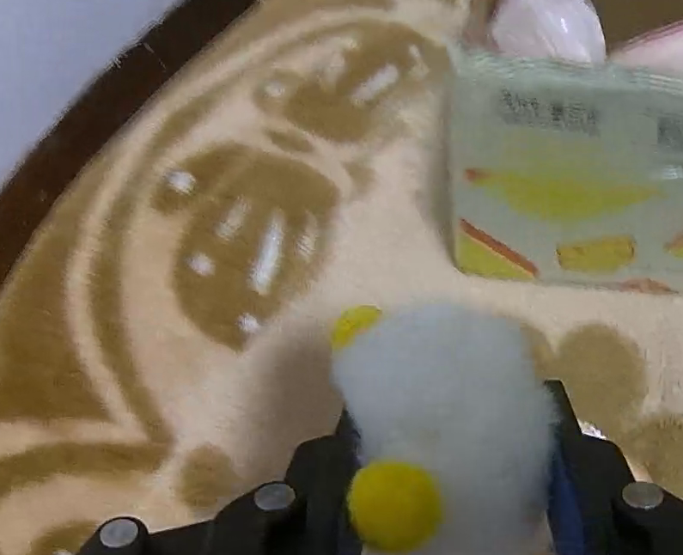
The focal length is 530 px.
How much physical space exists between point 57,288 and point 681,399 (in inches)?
11.28

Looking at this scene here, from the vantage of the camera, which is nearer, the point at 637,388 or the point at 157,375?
the point at 637,388

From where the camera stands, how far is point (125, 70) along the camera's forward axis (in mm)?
1015

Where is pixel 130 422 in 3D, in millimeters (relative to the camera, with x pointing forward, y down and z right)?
(207, 60, -92)

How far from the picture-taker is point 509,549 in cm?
9.1

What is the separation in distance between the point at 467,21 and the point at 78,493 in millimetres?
223

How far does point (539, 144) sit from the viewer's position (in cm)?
12.5

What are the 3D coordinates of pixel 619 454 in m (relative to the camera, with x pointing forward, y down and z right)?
(0.083, 0.033, 0.049)

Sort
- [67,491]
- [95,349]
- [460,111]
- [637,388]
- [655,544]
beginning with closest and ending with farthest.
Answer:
[655,544]
[460,111]
[637,388]
[67,491]
[95,349]

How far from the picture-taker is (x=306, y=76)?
0.286 meters

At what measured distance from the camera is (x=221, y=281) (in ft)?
0.757

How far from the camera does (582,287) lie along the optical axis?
192 mm

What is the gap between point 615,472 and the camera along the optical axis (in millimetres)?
79

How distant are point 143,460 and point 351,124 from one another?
18.3cm

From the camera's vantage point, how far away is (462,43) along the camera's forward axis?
0.110m

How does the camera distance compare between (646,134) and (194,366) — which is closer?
(646,134)

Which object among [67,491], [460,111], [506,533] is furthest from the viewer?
[67,491]

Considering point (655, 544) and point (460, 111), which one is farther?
point (460, 111)

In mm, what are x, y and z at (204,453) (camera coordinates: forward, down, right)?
(182, 63, -52)

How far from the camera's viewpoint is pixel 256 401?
7.51 inches

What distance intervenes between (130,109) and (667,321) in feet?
3.693

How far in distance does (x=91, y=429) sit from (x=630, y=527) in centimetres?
21.0

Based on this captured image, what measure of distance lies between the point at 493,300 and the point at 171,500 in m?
0.143
